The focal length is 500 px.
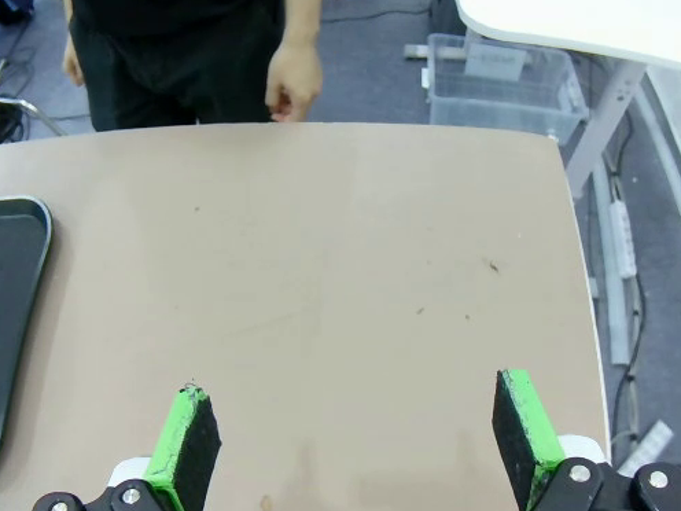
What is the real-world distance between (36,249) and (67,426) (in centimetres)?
16.1

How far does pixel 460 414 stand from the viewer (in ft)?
0.99

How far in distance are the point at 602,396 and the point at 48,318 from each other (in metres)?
0.42

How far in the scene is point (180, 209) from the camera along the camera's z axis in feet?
1.28

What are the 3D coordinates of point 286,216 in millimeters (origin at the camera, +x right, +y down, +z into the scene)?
(-42, -30, 382)

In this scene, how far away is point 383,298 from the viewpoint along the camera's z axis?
345 mm

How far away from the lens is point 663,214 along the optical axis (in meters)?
1.41

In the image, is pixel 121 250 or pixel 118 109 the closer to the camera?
pixel 121 250

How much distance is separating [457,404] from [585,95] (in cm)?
178.3

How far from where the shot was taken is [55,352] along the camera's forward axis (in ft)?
1.10

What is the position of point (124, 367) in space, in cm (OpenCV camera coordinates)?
(-15.5, 7.8, 32.6)

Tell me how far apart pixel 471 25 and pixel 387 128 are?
0.23 metres

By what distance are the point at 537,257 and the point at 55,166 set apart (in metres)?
0.44

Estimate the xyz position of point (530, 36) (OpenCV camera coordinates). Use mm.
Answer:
(218, -259, 515)

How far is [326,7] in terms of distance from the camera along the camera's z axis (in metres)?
1.98

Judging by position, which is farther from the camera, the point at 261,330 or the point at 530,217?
the point at 530,217

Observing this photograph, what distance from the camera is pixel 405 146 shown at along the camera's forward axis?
0.41m

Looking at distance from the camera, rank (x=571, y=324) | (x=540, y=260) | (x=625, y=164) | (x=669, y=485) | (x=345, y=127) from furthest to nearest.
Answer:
(x=625, y=164)
(x=345, y=127)
(x=540, y=260)
(x=571, y=324)
(x=669, y=485)

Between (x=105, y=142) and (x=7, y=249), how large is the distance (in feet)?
0.45

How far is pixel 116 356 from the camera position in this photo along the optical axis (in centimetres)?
33.1

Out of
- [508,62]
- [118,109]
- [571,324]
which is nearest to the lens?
[571,324]

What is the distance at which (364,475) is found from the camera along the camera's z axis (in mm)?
286

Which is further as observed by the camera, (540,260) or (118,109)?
(118,109)
